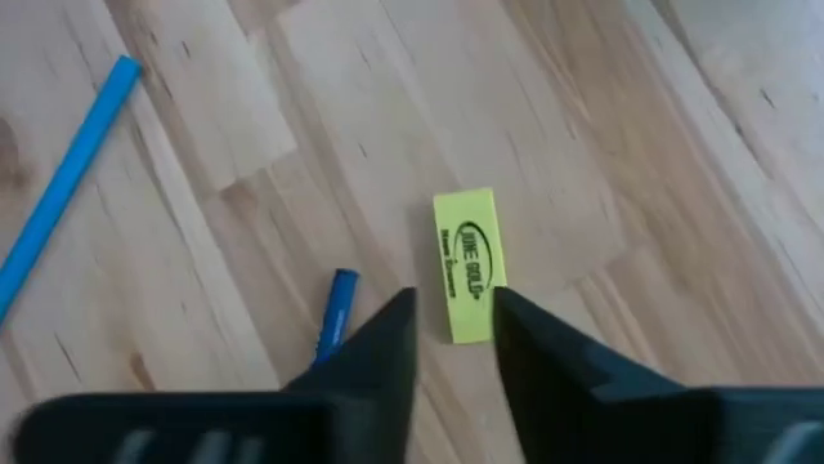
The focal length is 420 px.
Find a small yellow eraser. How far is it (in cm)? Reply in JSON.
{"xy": [466, 263], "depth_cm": 13.6}
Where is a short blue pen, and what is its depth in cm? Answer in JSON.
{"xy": [337, 303], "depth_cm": 14.2}
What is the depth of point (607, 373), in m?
0.063
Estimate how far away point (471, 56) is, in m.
0.146
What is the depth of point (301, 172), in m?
0.151
